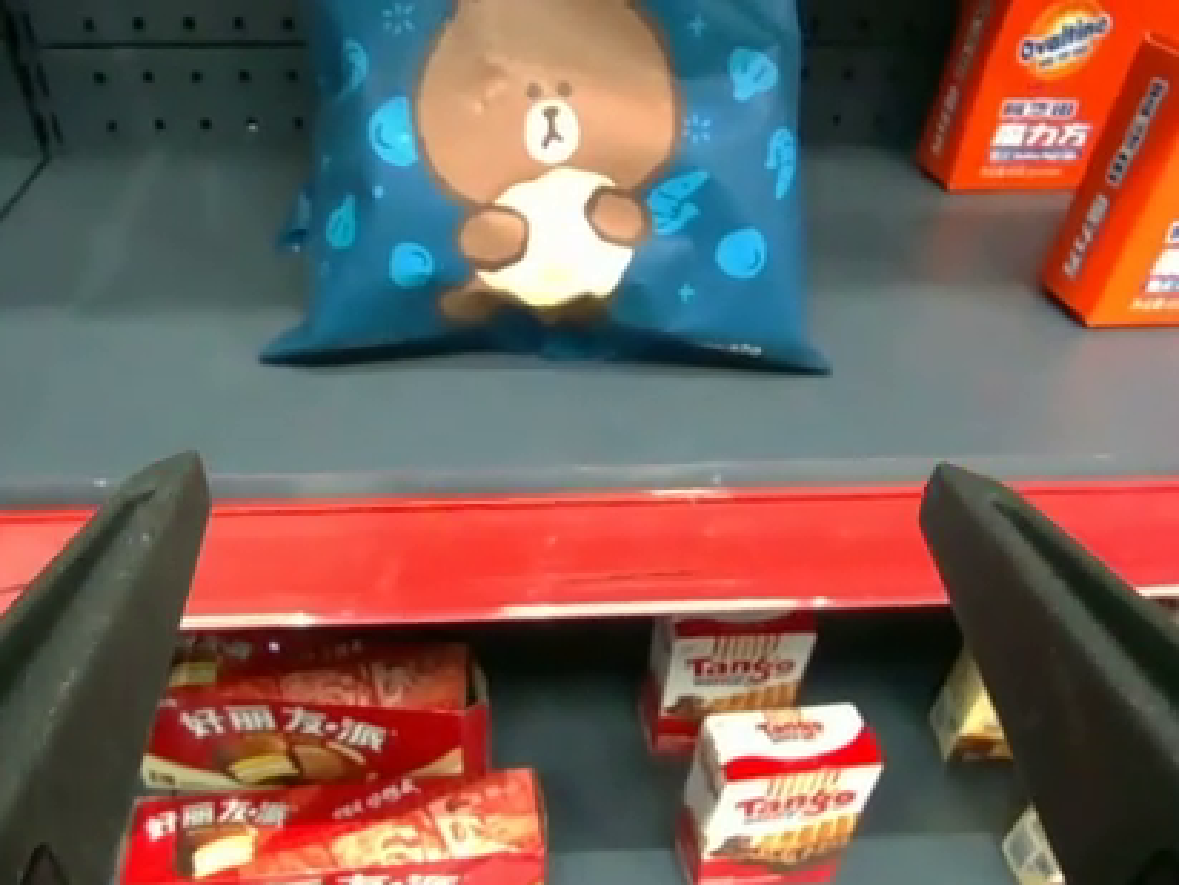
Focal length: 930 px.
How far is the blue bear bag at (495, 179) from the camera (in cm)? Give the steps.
Physical span ≈ 17.1 cm
Endpoints: (311, 175), (797, 186)
Span in the image = √((797 − 311)² + (186 − 175)²) = 486 px
Depth = focal length × physical span / span in the image = 930 × 17.1 / 486 = 32.7 cm
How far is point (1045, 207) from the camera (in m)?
0.48
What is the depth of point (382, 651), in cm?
63.1
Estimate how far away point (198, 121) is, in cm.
50.0
